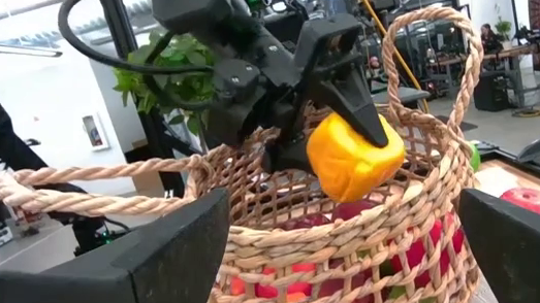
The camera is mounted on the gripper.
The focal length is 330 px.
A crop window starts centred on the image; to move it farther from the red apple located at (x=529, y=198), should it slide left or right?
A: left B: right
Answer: A
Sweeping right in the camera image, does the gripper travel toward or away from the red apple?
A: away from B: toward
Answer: B
